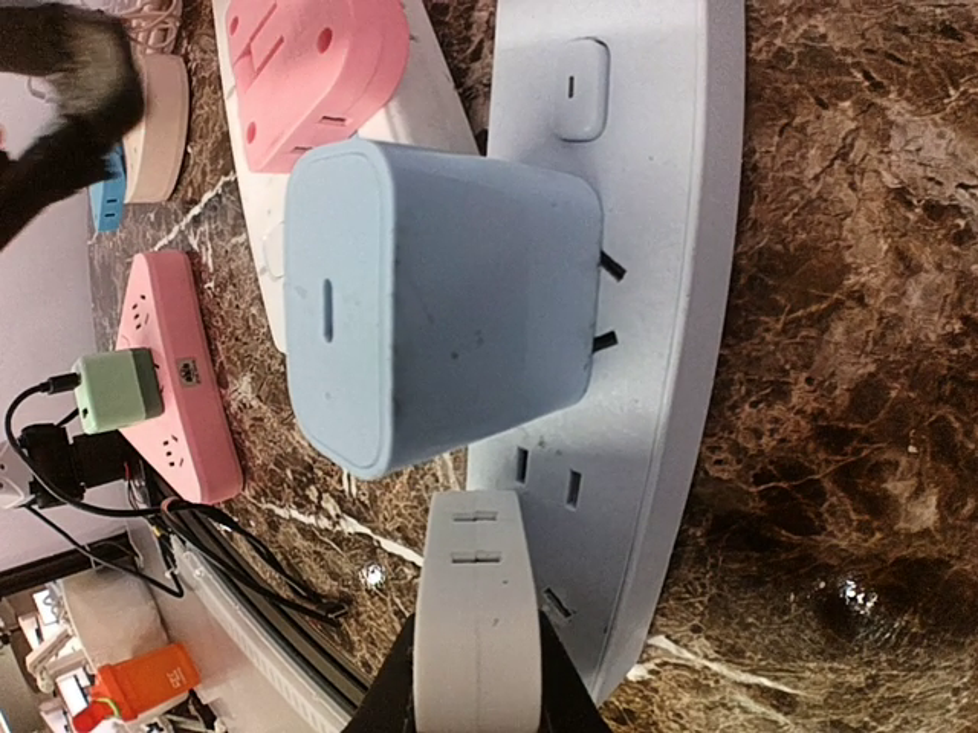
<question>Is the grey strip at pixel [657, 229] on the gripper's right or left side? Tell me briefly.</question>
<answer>Confirmed: right.</answer>
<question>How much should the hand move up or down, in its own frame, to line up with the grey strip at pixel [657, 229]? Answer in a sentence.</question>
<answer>Go 7.4 cm up.</answer>
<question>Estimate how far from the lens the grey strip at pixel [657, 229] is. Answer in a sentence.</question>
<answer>It's about 7.5 cm away.</answer>
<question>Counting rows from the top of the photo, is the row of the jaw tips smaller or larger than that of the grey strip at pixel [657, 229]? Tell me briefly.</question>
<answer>The row number is larger for the jaw tips.</answer>
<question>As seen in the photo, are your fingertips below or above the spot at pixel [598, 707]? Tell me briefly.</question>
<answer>The fingertips appear above the spot at pixel [598, 707] in the photo.</answer>
